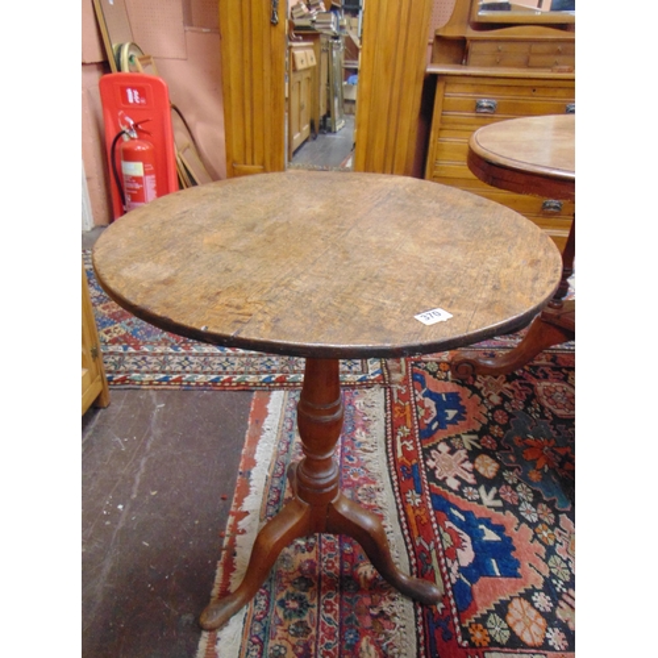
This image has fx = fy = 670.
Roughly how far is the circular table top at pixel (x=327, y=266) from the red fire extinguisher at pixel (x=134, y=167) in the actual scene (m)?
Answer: 1.85 meters
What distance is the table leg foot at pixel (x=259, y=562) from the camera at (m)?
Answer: 1.35 meters
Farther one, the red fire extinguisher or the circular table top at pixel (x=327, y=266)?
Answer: the red fire extinguisher
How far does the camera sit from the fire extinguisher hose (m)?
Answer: 2.83 meters
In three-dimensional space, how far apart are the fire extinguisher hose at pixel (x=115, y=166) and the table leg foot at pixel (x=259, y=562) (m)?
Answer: 2.03 meters
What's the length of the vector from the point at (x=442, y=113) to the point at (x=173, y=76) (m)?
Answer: 1.27 meters
